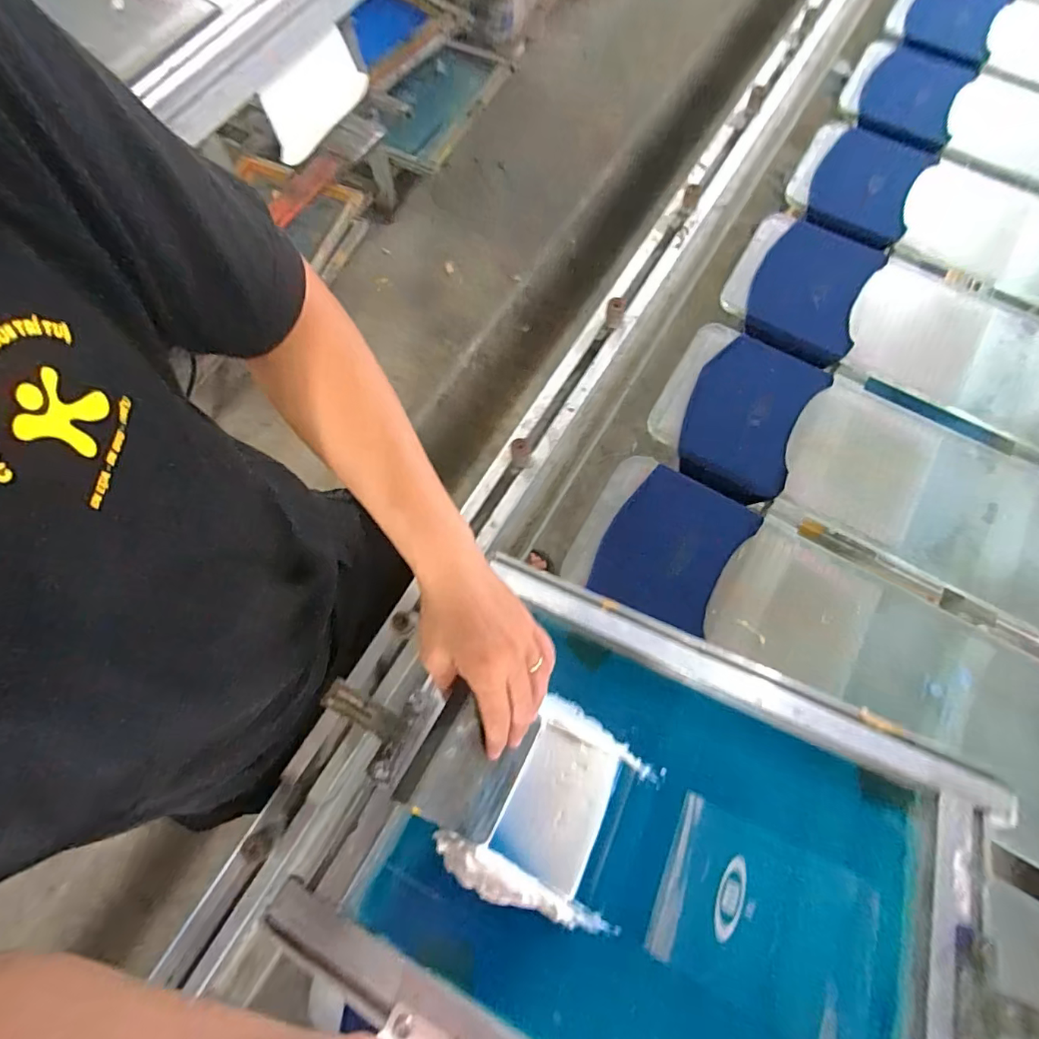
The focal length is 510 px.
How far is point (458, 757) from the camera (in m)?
0.405
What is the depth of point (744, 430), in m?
0.647
